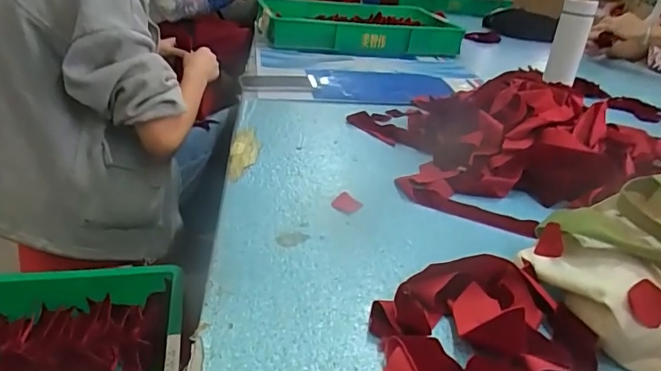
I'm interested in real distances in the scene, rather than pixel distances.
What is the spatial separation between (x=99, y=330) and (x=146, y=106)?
334 millimetres

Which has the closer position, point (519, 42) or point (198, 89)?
point (198, 89)

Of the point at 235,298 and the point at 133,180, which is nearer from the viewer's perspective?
the point at 235,298

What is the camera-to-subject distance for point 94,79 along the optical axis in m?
0.708

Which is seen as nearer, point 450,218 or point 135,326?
point 450,218

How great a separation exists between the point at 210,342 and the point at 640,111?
1.058 m

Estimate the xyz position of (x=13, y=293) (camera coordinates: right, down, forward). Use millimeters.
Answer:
(-432, 147, 684)

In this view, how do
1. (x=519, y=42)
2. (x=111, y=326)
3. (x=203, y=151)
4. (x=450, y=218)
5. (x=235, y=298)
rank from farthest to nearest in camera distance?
(x=519, y=42)
(x=203, y=151)
(x=111, y=326)
(x=450, y=218)
(x=235, y=298)

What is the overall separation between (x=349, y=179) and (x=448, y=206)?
138 mm

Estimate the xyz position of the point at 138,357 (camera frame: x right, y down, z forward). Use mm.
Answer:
(-245, 221, 638)

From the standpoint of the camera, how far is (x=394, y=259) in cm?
51.6

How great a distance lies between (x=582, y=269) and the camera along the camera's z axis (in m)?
0.444

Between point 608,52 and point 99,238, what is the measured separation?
1478 millimetres

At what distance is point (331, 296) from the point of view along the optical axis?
1.494 feet

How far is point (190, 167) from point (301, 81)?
0.293 metres

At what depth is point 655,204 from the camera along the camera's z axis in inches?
20.53

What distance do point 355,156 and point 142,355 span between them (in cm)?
39.9

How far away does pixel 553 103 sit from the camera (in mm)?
782

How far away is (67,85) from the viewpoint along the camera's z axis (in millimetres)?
736

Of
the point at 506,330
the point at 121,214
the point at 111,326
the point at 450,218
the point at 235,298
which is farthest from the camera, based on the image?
the point at 121,214

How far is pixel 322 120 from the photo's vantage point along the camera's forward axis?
0.892 metres

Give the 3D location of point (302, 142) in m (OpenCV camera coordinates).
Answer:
(-0.043, -0.066, 0.777)

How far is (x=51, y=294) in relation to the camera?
0.692m
